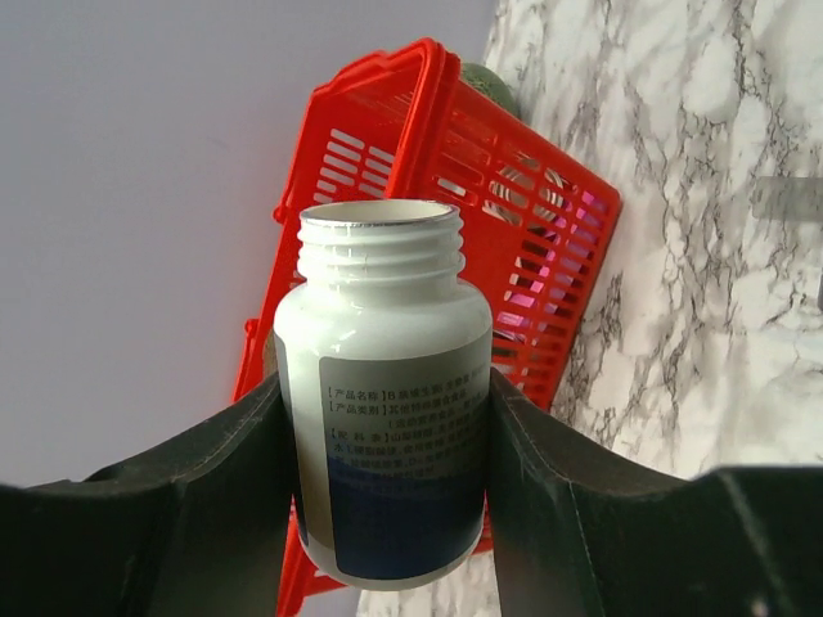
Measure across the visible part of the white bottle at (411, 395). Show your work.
Actual size ≈ 4.3 cm
Opposite edges: (284, 395), (486, 395)
Size in the image = 486 - 284 = 202 px
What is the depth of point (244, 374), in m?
0.625
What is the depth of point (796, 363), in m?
0.322
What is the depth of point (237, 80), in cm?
60.0
